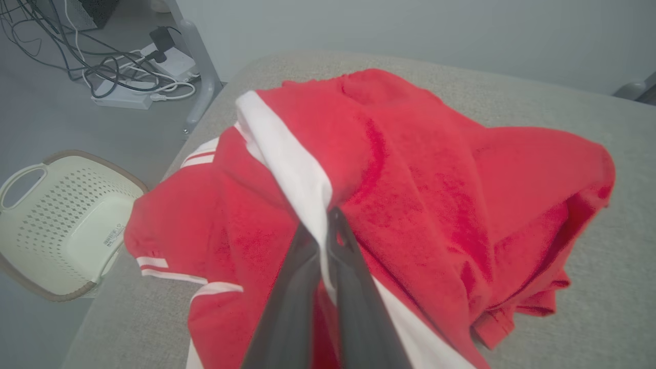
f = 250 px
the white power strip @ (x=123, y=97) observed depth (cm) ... 78.5
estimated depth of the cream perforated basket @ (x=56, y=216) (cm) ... 52.5
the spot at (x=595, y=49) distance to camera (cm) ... 42.2
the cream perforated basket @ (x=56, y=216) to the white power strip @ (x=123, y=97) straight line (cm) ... 43.1
